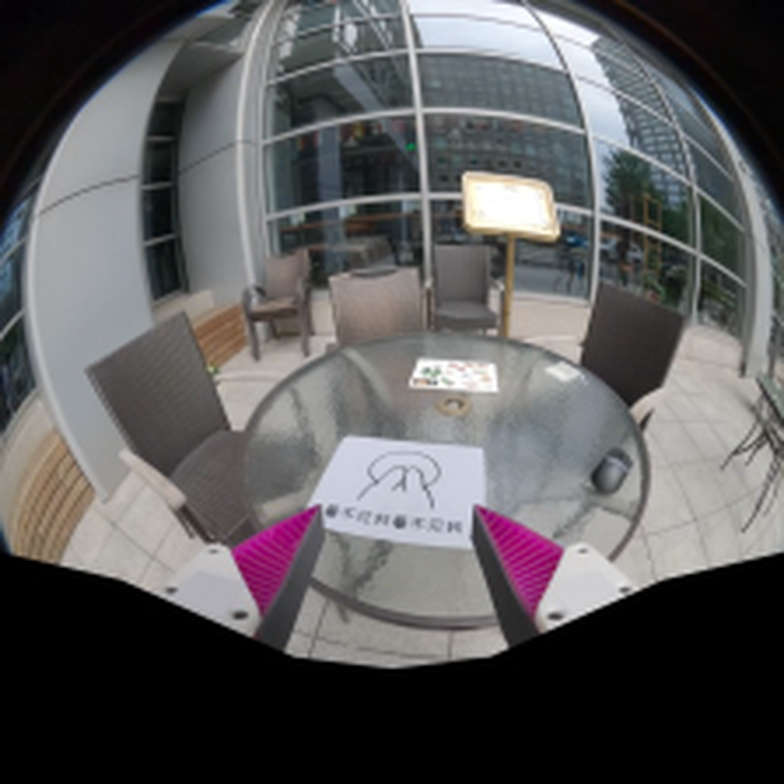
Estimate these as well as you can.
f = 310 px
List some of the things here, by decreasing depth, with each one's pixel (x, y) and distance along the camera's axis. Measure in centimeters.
brown wicker chair: [285, 292]; 301.8 cm
wooden bench: [222, 330]; 284.2 cm
brown wicker chair: [460, 271]; 258.8 cm
brown wicker chair: [365, 302]; 160.2 cm
gold sign stand: [516, 208]; 108.0 cm
brown wicker chair: [631, 344]; 104.9 cm
brown wicker chair: [159, 390]; 92.1 cm
colorful printed card: [432, 372]; 80.3 cm
white paper sheet: [390, 491]; 46.7 cm

